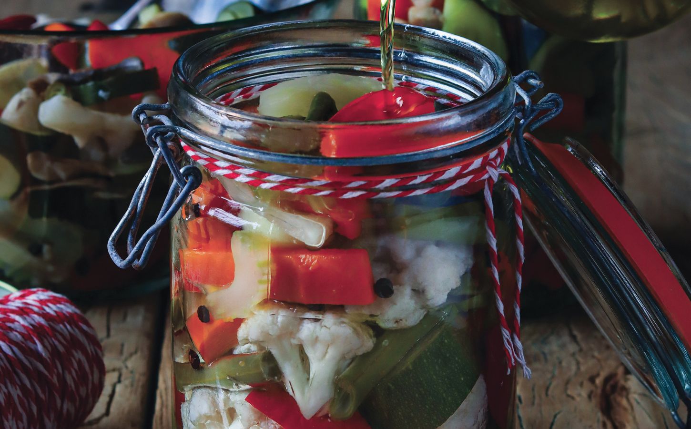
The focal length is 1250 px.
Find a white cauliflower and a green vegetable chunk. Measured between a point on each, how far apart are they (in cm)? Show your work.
White cauliflower: at (309, 343), depth: about 37.1 cm
Green vegetable chunk: at (391, 360), depth: about 37.3 cm
Difference in the image plane: about 2.5 cm
Depth difference = 37.3 - 37.1 = 0.2 cm
Distance = sqrt(difference in the image plane^2 + depth difference^2) = sqrt(2.5^2 + 0.2^2) = 2.5 cm
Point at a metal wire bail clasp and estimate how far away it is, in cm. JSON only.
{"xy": [144, 188], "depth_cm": 38.6}
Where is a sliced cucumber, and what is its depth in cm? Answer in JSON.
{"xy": [309, 88], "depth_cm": 40.6}
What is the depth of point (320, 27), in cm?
42.3
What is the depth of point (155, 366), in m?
0.50
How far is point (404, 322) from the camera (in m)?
0.37
